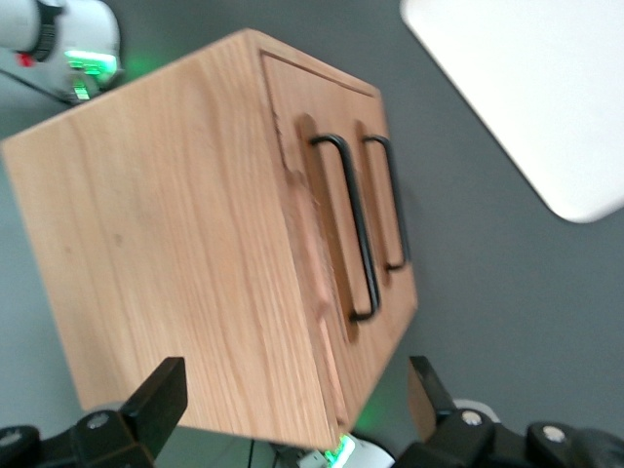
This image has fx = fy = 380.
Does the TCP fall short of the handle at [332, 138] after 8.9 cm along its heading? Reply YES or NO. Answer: YES
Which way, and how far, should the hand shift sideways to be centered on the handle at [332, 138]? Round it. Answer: That's 2 cm right.
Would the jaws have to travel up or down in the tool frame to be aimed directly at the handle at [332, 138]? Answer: Move up.
